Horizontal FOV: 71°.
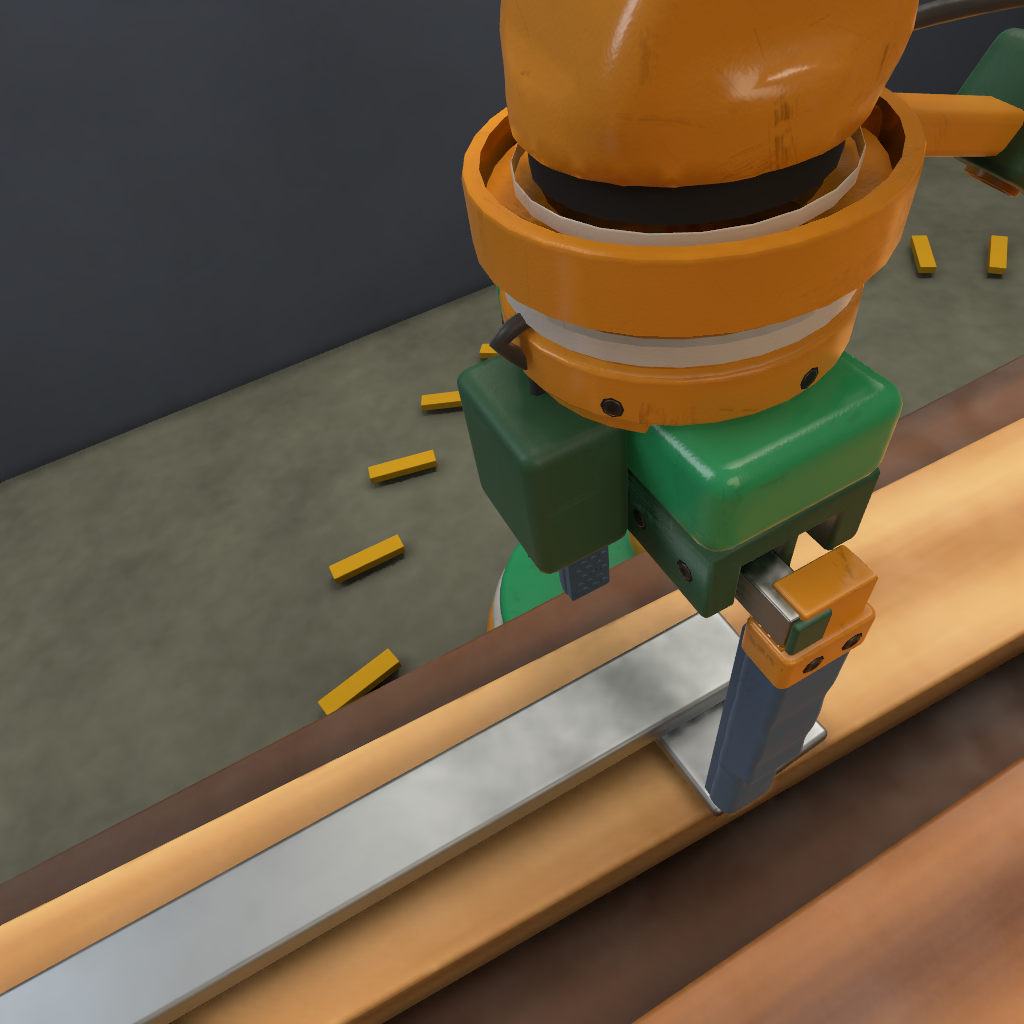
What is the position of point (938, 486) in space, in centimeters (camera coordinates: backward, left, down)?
(-31.2, -18.6, -1.1)

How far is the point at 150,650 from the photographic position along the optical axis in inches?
50.90

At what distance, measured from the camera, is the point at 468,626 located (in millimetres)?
1242

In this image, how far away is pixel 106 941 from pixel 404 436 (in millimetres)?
1391

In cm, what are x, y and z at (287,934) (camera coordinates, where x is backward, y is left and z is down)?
(-21.5, 6.7, 12.7)

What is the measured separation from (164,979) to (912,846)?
0.23 metres

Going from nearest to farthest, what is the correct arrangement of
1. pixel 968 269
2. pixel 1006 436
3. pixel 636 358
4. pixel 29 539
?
pixel 636 358 < pixel 1006 436 < pixel 29 539 < pixel 968 269

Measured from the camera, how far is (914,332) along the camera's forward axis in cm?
158.7

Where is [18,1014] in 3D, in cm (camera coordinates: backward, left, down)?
(-21.1, 14.6, 14.8)

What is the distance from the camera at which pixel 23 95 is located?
4.016ft

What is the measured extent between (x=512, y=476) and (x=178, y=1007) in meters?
0.20

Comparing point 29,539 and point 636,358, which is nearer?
point 636,358

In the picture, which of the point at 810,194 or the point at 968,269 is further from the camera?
the point at 968,269

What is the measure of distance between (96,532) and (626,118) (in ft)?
5.49

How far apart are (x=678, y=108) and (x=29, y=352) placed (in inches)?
69.47

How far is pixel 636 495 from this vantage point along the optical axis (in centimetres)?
14.1

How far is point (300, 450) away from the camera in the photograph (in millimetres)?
1588

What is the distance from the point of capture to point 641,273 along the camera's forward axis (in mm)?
93

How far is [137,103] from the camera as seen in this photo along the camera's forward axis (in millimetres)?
1304

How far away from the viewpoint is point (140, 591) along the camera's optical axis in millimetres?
1385

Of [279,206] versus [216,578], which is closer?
[216,578]

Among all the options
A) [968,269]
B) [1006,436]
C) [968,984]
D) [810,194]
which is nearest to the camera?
[810,194]

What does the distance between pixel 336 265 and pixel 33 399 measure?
72.2 cm
